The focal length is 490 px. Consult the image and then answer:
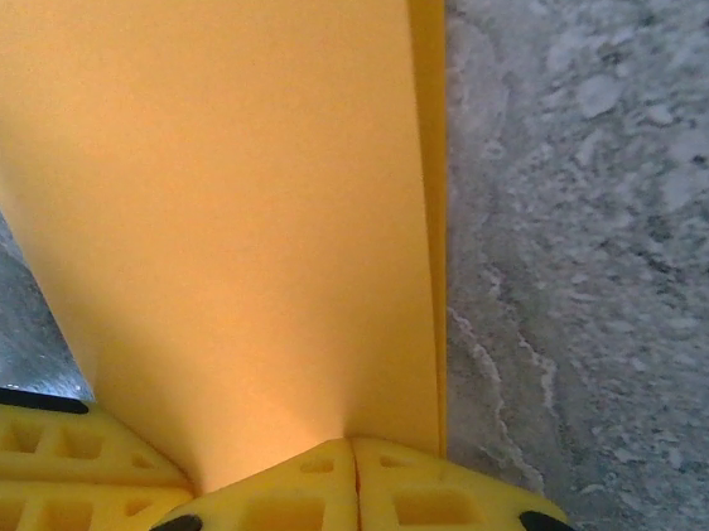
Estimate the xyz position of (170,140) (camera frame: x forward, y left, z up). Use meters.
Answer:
(0.082, 0.030, 0.021)

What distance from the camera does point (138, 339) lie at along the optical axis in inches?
4.33

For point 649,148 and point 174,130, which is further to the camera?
point 174,130

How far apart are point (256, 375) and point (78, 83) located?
61 millimetres

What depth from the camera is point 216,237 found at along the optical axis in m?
0.085

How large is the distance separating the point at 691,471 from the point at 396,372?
42mm

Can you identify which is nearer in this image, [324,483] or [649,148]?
[649,148]

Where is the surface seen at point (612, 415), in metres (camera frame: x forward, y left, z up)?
(0.065, -0.035, -0.020)

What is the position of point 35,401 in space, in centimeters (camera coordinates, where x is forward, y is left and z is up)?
(12.6, 8.2, -3.5)

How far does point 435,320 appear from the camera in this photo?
0.072 metres

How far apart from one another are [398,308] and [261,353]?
0.104 ft

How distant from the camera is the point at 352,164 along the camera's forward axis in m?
0.068

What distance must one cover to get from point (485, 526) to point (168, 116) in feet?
0.248

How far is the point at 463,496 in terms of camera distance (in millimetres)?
69

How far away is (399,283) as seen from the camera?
0.235ft

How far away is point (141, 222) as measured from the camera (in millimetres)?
93

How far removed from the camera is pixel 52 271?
11.6cm

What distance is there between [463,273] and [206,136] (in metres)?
0.045

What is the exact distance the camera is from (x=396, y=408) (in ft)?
0.268

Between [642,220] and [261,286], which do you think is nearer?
[642,220]
